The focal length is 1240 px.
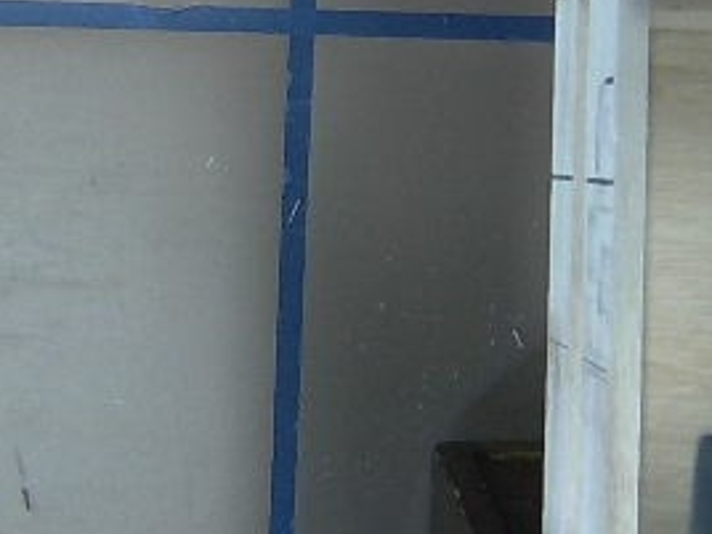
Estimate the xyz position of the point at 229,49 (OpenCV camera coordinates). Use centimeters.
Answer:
(-4.7, -8.2, 45.9)

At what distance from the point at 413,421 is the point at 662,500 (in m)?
0.132

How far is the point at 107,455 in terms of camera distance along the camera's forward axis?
48.7 centimetres

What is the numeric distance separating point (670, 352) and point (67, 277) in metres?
0.223

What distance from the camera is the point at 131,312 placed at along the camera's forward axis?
47.6 cm

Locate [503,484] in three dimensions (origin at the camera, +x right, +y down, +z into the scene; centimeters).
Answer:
(5.1, 7.7, 45.8)

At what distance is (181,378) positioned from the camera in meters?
0.483

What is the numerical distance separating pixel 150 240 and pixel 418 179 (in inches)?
4.13

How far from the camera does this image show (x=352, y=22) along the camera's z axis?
46.1cm

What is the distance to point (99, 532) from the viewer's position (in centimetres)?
49.3

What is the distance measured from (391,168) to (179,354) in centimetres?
10.9

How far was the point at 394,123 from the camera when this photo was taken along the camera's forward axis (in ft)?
1.545

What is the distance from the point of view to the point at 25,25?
1.472ft

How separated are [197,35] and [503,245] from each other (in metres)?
0.141

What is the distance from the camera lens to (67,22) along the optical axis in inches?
17.72

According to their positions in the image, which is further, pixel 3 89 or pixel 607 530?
pixel 3 89

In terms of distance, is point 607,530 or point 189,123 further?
point 189,123

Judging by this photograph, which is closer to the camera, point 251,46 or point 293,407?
point 251,46

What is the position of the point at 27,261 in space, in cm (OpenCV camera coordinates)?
(-12.5, -0.2, 46.8)

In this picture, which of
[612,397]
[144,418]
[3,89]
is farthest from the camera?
[144,418]

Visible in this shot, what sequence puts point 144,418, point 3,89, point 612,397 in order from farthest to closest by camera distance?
point 144,418 > point 3,89 > point 612,397

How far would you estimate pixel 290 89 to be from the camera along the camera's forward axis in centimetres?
46.4

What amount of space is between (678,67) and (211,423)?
0.227 m
